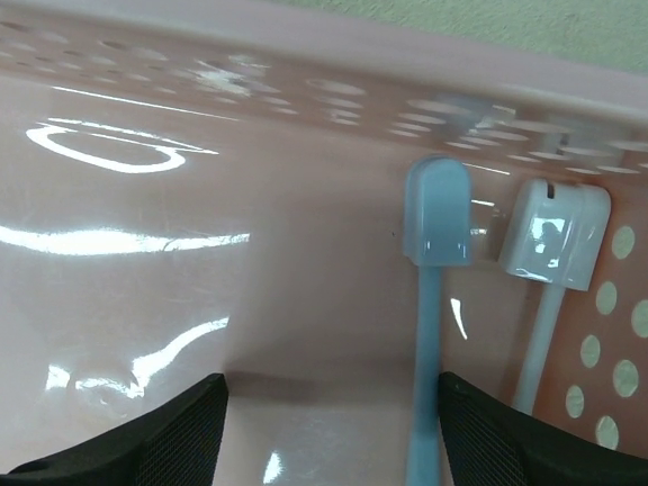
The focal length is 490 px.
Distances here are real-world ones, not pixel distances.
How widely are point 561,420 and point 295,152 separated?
0.105m

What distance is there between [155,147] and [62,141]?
0.027 metres

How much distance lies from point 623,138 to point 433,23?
0.081 metres

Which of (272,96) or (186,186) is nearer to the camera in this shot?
(272,96)

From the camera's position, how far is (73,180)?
144mm

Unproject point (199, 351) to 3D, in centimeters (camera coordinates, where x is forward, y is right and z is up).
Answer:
(15.2, -3.8, -3.4)

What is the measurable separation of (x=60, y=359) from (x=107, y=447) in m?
0.086

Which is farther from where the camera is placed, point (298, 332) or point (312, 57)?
point (298, 332)

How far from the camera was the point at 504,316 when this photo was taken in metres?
0.142

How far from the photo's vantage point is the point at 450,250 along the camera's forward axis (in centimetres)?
13.1

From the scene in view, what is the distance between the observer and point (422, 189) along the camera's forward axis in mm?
129

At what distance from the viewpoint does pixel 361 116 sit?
0.331 feet

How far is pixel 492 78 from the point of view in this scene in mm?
56

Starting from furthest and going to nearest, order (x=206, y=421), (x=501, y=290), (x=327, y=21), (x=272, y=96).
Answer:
(x=501, y=290), (x=206, y=421), (x=272, y=96), (x=327, y=21)

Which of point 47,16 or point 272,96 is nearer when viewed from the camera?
point 47,16

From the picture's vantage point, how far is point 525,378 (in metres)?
0.140

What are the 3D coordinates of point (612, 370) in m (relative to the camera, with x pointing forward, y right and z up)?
(0.115, 0.070, -0.031)

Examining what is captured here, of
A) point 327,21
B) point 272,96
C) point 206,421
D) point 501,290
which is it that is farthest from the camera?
point 501,290

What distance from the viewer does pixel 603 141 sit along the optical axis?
0.071 metres

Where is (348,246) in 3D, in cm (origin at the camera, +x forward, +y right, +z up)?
(14.2, 0.7, -0.1)

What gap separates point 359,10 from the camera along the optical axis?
0.437ft

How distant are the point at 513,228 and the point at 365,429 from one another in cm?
7.7

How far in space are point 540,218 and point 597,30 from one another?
0.056m
